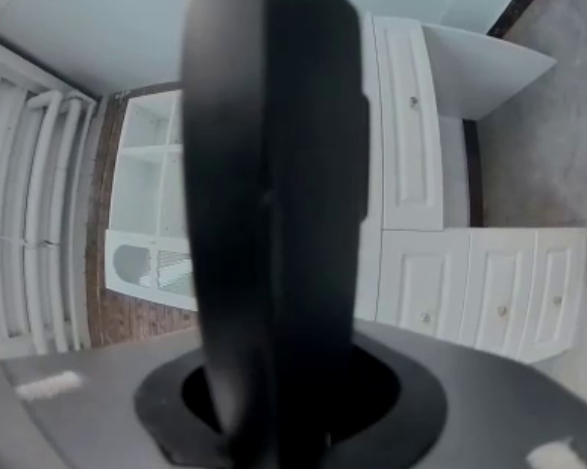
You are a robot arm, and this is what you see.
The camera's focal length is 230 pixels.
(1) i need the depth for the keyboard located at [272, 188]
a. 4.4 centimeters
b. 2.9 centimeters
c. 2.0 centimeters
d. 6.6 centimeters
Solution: a
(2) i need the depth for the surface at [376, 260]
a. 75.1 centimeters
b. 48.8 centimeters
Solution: b
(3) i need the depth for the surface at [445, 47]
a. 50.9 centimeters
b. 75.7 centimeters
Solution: a
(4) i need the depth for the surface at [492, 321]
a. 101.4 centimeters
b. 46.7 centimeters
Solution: b
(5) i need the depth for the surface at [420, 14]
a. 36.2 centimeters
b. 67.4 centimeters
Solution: b
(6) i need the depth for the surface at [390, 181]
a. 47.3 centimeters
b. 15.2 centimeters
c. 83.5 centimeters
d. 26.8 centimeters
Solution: a
